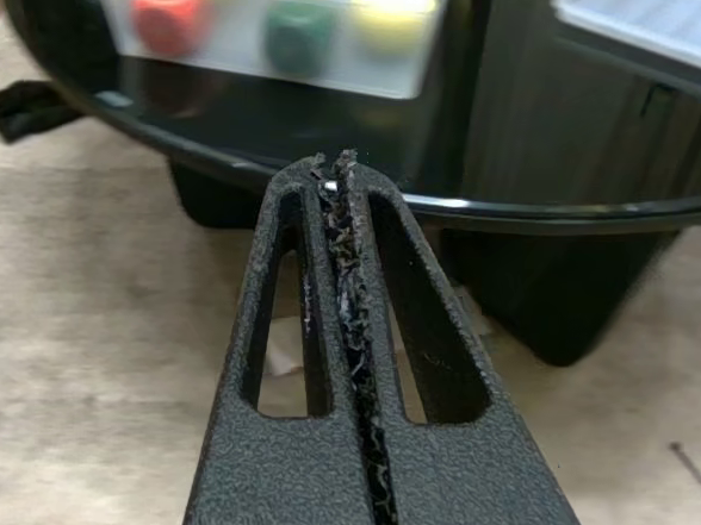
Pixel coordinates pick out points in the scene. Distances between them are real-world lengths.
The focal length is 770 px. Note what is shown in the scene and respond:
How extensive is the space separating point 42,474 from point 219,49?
490mm

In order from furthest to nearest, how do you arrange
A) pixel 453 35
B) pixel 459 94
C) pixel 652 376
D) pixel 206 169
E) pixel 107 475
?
1. pixel 652 376
2. pixel 107 475
3. pixel 453 35
4. pixel 459 94
5. pixel 206 169

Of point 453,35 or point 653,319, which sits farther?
point 653,319

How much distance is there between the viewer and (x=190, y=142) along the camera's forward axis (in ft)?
1.733

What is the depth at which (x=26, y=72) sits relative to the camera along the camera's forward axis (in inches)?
53.43

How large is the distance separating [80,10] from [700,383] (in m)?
0.781

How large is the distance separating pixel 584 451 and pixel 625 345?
17.0 centimetres

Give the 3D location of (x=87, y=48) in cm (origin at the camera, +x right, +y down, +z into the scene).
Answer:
(-21.5, -17.6, 61.2)

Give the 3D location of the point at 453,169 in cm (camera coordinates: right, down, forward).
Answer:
(6.6, -6.3, 52.8)

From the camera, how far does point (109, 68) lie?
0.592 metres

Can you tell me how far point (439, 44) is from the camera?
648 millimetres

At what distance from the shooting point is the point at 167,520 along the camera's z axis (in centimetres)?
77.2

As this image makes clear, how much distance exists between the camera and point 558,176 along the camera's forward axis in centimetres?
53.3

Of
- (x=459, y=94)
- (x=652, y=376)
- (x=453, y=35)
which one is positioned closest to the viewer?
(x=459, y=94)

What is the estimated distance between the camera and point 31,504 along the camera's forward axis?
773 millimetres

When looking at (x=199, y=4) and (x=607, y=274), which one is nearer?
(x=199, y=4)

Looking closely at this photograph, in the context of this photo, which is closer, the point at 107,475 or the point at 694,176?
the point at 694,176

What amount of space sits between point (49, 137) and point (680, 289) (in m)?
0.947

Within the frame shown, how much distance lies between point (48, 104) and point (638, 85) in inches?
36.68

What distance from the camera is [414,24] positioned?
1.732ft

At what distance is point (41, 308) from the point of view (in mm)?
956

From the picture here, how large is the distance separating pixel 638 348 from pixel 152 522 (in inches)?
23.38

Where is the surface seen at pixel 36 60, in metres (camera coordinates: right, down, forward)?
(-0.254, -0.164, 0.601)
